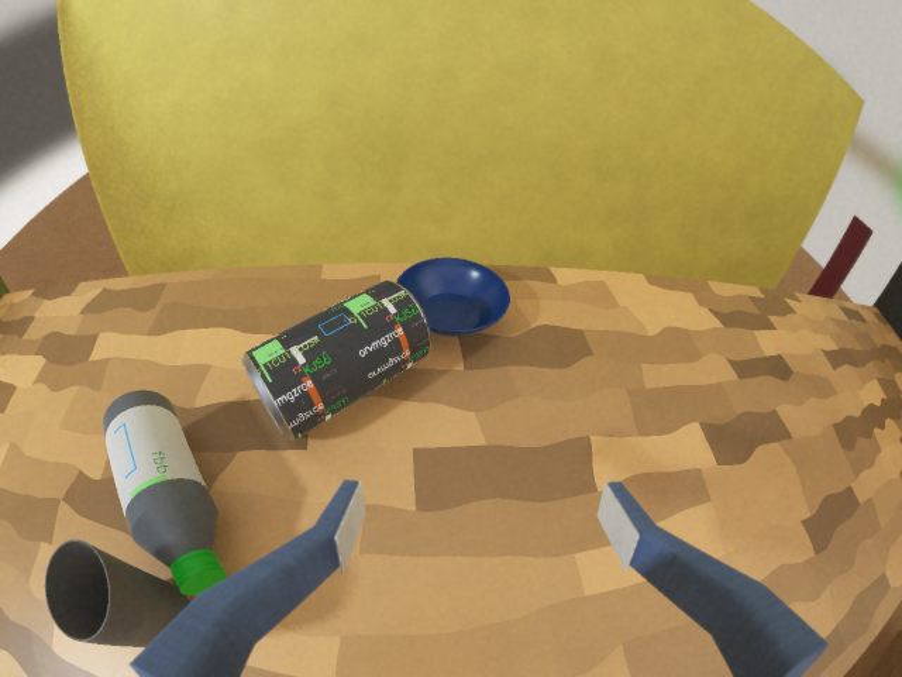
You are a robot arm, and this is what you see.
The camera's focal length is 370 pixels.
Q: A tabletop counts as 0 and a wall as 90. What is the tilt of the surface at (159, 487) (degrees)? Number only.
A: 22
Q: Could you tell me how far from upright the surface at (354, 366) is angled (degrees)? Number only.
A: 32
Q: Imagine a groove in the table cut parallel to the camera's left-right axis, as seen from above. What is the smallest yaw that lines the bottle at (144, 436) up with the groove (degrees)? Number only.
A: 46
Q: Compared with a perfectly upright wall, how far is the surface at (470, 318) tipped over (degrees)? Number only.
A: 89
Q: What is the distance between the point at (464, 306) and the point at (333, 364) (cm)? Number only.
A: 16
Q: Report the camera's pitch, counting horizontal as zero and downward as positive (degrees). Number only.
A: 46
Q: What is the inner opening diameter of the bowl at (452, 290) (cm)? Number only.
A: 10
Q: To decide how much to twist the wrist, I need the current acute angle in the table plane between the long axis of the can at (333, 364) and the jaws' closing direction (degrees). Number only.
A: 45
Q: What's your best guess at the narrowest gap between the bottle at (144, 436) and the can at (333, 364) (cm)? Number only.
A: 6
